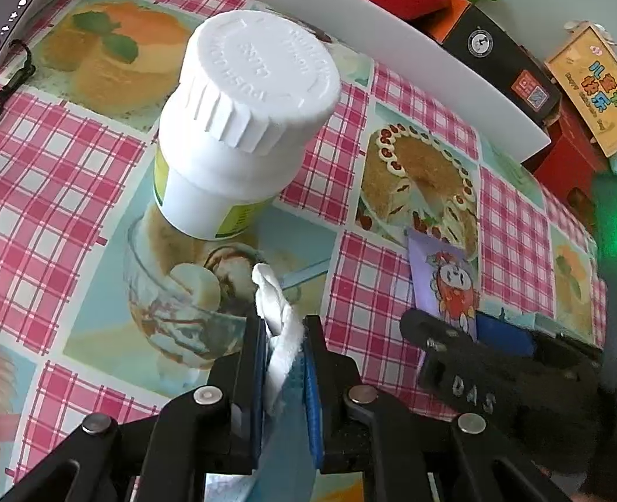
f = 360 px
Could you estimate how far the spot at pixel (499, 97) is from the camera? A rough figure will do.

0.32m

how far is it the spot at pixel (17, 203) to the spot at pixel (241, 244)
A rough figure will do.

0.12m

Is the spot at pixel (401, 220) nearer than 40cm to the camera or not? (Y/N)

Y

